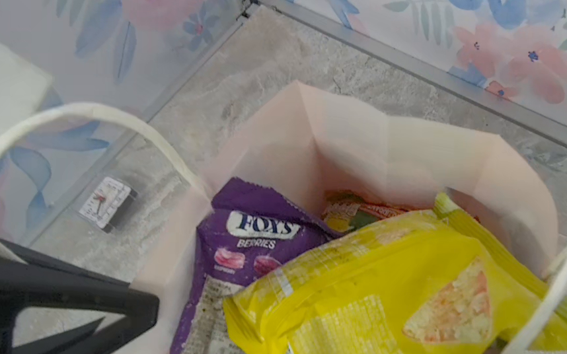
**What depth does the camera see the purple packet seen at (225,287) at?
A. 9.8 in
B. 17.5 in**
A

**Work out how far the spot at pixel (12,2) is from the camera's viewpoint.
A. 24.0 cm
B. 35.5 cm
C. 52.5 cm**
C

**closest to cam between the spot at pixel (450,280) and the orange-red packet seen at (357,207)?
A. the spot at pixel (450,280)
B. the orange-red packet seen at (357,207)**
A

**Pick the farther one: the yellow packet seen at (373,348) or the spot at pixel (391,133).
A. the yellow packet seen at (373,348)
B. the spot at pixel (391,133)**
B

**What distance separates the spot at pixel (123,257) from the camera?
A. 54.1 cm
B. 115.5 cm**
A

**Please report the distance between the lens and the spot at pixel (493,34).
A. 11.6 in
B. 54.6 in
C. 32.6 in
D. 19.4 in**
D

